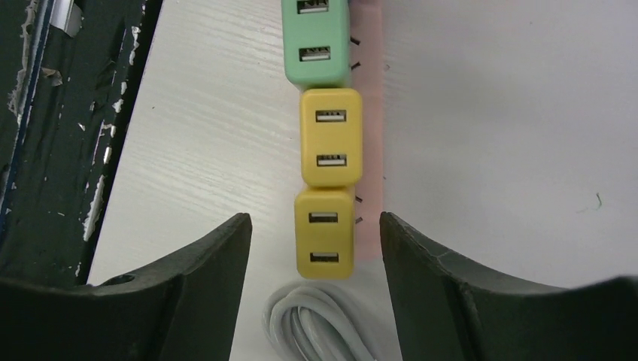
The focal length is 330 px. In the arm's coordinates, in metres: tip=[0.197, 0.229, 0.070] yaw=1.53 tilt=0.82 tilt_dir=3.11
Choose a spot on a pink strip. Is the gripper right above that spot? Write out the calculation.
Pink strip: pixel (366, 30)
Going straight down, the gripper lands at: (313, 218)
Gap right in the image ≈ 0.032 m
Gap up in the image ≈ 0.108 m
Image right, in the arm's axes = (cos(yaw), sin(yaw)) = (cos(1.53), sin(1.53)) = (0.041, 0.999)
Image up, in the arm's axes = (-sin(yaw), cos(yaw)) = (-0.999, 0.041)
Move = gap right × image right + gap up × image up = 0.032 × (0.041, 0.999) + 0.108 × (-0.999, 0.041) = (-0.107, 0.036) m
New position = tip + move = (0.197, 0.229) + (-0.107, 0.036) = (0.090, 0.265) m
Length of the move = √((-0.107)² + 0.036²) = 0.113 m
Lined up (within 0.02 m)? 0.113 ≥ 0.02, so no
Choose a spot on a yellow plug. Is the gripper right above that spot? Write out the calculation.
Yellow plug: pixel (331, 107)
Going straight down, the gripper lands at: (313, 218)
Gap right in the image ≈ 0.008 m
Gap up in the image ≈ 0.048 m
Image right, in the arm's axes = (cos(yaw), sin(yaw)) = (cos(1.53), sin(1.53)) = (0.041, 0.999)
Image up, in the arm's axes = (-sin(yaw), cos(yaw)) = (-0.999, 0.041)
Move = gap right × image right + gap up × image up = 0.008 × (0.041, 0.999) + 0.048 × (-0.999, 0.041) = (-0.048, 0.010) m
New position = tip + move = (0.197, 0.229) + (-0.048, 0.010) = (0.149, 0.239) m
Length of the move = √((-0.048)² + 0.010²) = 0.049 m
Lined up (within 0.02 m)? 0.049 ≥ 0.02, so no
